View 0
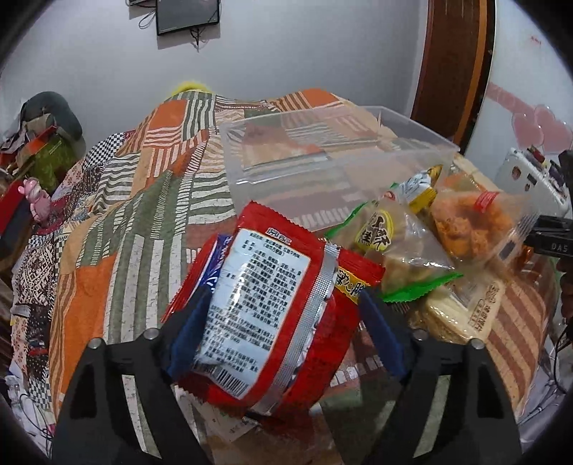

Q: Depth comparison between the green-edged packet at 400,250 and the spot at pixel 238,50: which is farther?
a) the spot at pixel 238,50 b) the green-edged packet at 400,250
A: a)
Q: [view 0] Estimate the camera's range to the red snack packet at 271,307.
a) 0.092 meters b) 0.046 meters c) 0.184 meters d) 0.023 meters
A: a)
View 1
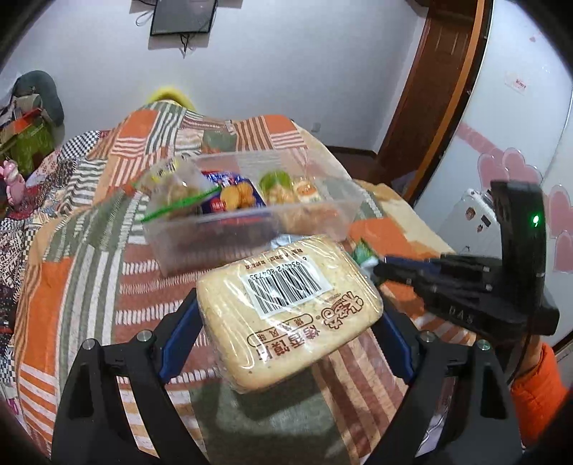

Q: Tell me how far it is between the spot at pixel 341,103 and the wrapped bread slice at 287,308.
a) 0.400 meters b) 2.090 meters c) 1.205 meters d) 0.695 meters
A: b)
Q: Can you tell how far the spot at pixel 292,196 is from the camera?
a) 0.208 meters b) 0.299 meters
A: b)
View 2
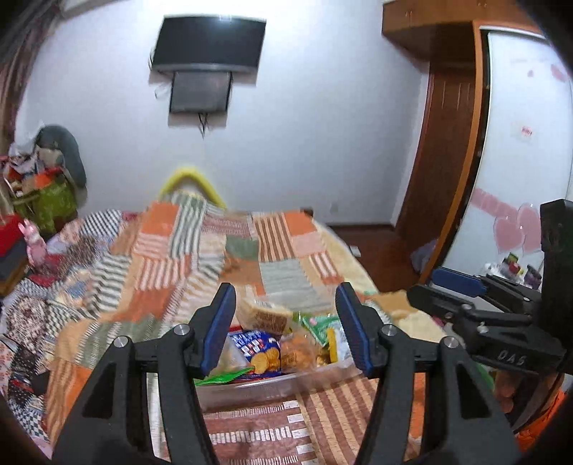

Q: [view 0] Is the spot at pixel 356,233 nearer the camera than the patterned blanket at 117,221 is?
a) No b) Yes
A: b)
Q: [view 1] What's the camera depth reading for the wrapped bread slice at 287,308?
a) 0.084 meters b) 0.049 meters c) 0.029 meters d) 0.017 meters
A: a)
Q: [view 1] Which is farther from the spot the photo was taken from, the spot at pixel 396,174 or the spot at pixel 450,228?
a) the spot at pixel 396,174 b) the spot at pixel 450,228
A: a)
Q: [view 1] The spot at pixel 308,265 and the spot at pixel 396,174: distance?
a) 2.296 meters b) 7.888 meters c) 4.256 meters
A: a)
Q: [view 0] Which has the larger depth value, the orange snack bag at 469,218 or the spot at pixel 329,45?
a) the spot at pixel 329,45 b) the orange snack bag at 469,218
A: a)
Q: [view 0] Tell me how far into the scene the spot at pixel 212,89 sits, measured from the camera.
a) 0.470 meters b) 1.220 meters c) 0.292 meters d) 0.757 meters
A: b)
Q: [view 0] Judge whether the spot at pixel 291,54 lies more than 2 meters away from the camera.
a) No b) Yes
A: a)
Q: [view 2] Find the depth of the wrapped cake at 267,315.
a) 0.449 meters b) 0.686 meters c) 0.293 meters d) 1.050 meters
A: c)
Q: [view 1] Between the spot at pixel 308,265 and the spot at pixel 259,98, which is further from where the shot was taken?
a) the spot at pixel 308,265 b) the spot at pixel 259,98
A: b)
